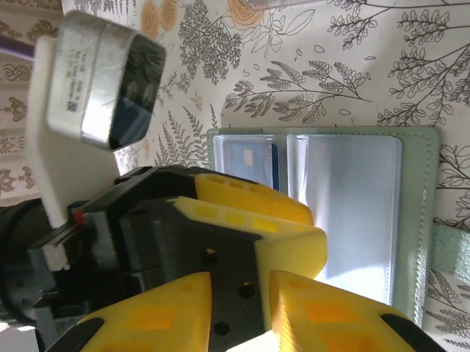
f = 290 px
How far is the blue credit card located at (250, 158) from the fingertips, broken down into sideways, up-down and forward-back?
0.008 m right, 0.001 m up and 0.111 m forward.
How far is the pale green card holder located at (422, 183) in front of your fingers, counting only the direction they point?
0.038 m.
am I lined up on the pale green card holder located at (422, 183) to within 0.039 m
True or false?
False.
